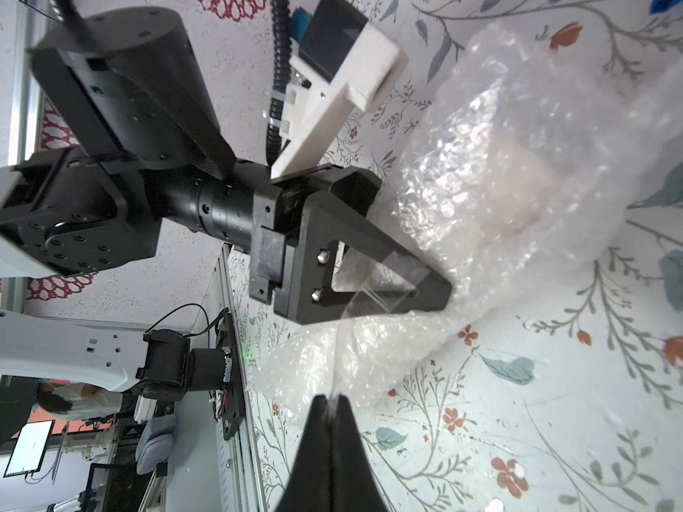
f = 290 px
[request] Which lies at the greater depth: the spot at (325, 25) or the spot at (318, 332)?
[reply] The spot at (318, 332)
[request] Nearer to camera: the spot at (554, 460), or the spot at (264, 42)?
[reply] The spot at (554, 460)
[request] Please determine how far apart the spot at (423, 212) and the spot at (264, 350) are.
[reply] Approx. 35.5 centimeters
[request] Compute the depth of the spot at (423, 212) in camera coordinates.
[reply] Approx. 13.2 centimeters
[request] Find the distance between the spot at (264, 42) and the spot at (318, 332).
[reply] Approx. 55.4 centimeters
